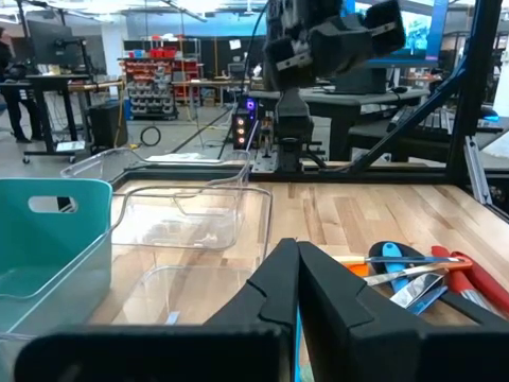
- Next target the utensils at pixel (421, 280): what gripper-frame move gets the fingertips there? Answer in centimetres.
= 15.9 to the right, 15.9 down and 22.1 forward
